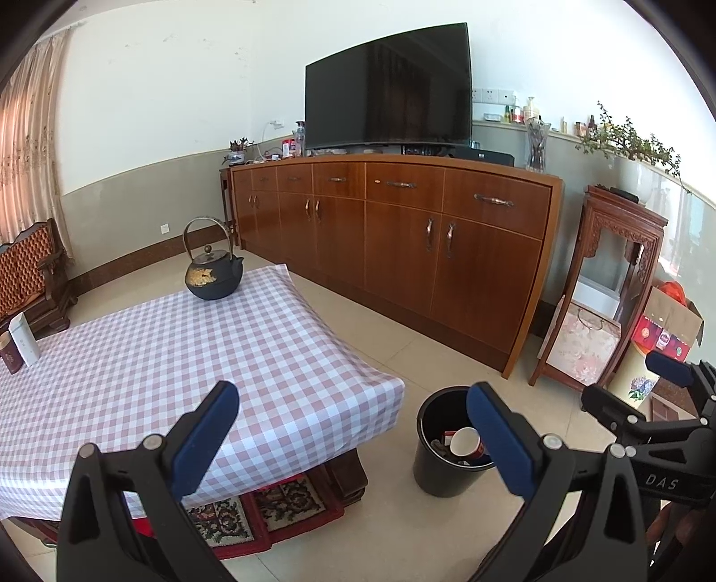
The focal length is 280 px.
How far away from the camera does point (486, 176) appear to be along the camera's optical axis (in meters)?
0.746

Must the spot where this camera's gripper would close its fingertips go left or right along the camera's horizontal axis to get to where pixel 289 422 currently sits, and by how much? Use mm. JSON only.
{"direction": "left", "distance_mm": 76}

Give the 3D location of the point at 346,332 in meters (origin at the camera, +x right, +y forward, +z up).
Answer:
(-0.019, 1.250, -0.123)

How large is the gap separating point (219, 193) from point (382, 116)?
1.983 metres

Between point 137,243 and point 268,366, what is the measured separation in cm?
260.7

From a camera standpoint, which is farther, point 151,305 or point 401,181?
point 401,181

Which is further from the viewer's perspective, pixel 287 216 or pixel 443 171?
pixel 287 216

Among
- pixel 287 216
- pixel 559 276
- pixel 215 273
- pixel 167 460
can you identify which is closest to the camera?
pixel 167 460

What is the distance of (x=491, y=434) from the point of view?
8.3cm

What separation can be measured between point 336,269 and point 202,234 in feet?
6.174

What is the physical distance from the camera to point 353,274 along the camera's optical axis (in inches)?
55.10

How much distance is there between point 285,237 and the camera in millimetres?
1740

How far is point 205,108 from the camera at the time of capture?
1927 millimetres

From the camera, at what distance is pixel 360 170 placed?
3.621ft

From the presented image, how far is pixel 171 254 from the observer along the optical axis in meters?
2.323

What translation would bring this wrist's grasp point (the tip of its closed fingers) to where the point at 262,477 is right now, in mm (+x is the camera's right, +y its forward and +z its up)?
(-124, 186, -209)

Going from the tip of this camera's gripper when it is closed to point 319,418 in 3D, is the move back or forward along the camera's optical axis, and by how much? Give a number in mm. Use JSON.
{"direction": "forward", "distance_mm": 199}

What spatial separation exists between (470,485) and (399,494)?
0.190m

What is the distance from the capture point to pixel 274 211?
172.9 centimetres

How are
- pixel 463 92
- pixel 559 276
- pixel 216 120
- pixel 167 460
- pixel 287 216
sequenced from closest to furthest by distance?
1. pixel 167 460
2. pixel 463 92
3. pixel 559 276
4. pixel 287 216
5. pixel 216 120

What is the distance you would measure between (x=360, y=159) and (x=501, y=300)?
0.825m

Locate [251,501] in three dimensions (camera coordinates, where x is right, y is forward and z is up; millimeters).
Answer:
(-224, 474, -445)

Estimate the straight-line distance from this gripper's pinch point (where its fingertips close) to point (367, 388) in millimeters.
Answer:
249

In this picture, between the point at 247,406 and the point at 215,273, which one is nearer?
the point at 247,406

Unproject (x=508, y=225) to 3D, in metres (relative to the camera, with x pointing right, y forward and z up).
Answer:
(0.516, 0.760, 0.261)

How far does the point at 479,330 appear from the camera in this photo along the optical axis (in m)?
0.987

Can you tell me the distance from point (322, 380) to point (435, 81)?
4.359 ft
